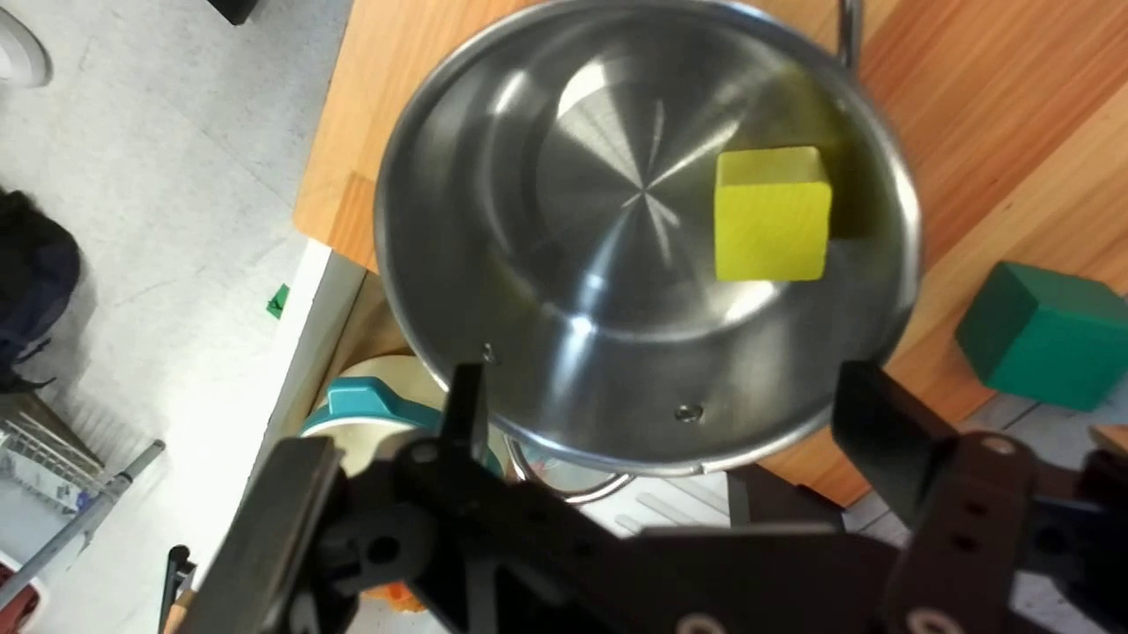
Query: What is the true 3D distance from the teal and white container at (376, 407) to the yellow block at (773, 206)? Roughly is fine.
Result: Around 25 cm, point to point.
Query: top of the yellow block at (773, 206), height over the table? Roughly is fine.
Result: Its top is 6 cm up.
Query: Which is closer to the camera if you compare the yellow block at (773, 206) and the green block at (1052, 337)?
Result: That's the yellow block.
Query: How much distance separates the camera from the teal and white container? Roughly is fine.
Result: About 34 cm.
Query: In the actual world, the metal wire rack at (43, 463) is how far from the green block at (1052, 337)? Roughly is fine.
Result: I'd say 159 cm.
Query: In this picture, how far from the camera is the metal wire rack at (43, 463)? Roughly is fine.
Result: The depth is 126 cm.
